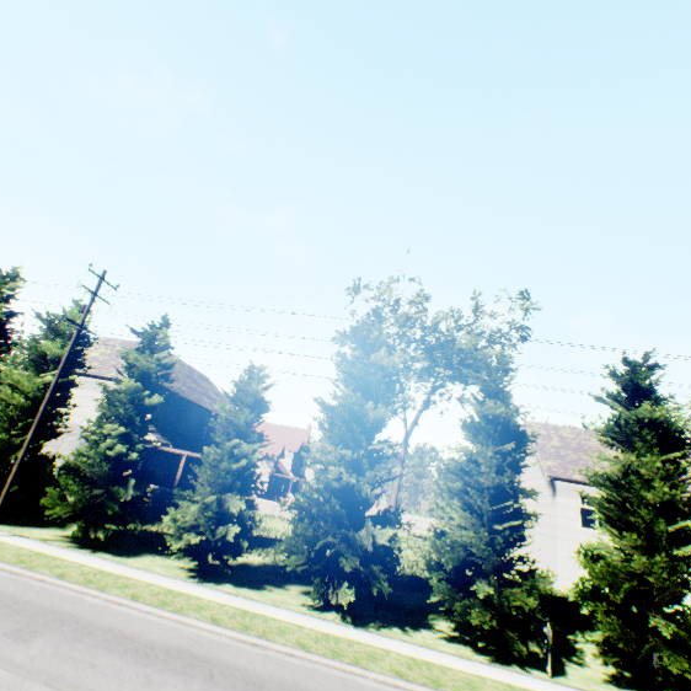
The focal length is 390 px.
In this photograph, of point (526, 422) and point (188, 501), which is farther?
point (526, 422)

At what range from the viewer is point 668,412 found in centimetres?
1480

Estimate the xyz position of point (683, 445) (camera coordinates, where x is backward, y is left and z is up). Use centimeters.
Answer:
(-1489, -1243, -375)

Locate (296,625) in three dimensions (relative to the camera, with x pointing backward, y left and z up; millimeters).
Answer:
(-12278, 1536, -8801)

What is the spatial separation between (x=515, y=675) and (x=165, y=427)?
943 inches

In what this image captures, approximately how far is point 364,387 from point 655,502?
439 inches

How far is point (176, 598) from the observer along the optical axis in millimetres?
12383

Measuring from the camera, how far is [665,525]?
45.6 feet

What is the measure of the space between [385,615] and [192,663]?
9.16 metres

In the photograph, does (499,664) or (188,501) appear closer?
(499,664)

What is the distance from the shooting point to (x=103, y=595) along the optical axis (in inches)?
451

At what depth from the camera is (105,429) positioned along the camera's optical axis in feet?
56.5

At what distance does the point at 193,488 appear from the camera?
106 ft

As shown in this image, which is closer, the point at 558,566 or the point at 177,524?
the point at 177,524

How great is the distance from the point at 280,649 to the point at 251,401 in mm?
9767

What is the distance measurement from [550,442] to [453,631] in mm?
16661

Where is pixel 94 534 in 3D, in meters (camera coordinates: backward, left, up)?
(-15.92, 10.38, -7.83)

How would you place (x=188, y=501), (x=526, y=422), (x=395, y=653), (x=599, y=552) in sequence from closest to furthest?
(x=395, y=653) → (x=599, y=552) → (x=188, y=501) → (x=526, y=422)

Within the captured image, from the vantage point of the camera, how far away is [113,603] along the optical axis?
1127 centimetres

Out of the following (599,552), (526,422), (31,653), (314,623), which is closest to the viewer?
(31,653)

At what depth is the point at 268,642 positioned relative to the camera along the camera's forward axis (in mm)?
10574

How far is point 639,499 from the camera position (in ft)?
49.0

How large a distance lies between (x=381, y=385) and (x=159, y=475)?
19.7m
